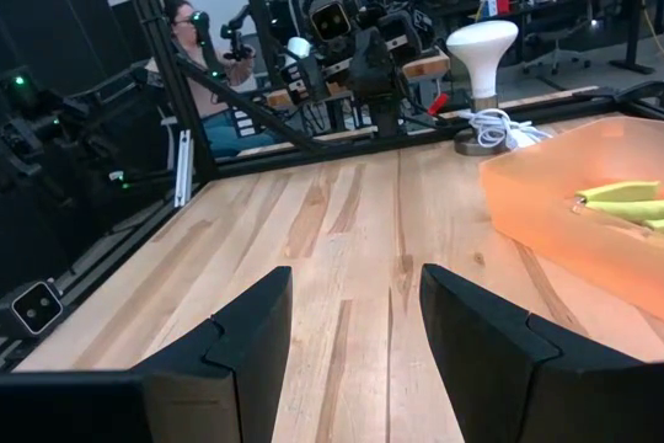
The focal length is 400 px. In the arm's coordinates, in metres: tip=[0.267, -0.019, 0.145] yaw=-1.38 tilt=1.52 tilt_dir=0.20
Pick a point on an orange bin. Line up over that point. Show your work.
Orange bin: pixel (663, 275)
Going straight down, the gripper lands: below the picture
Gap right in the picture: about 0.181 m
Gap up in the picture: about 0.124 m
Picture right, in the arm's axes = (cos(yaw), sin(yaw)) = (cos(-1.38), sin(-1.38)) = (0.190, -0.982)
Picture up, in the arm's axes = (-sin(yaw), cos(yaw)) = (0.982, 0.190)
Move = gap right * picture right + gap up * picture up = 0.181 * (0.190, -0.982) + 0.124 * (0.982, 0.190) = (0.156, -0.154) m
Goal = tip + move = (0.267, -0.019) + (0.156, -0.154) = (0.423, -0.173) m
Length of the move = sqrt(0.156^2 + (-0.154)^2) = 0.219 m
Lined up to begin with (within 0.02 m)? 0.219 >= 0.02, so no
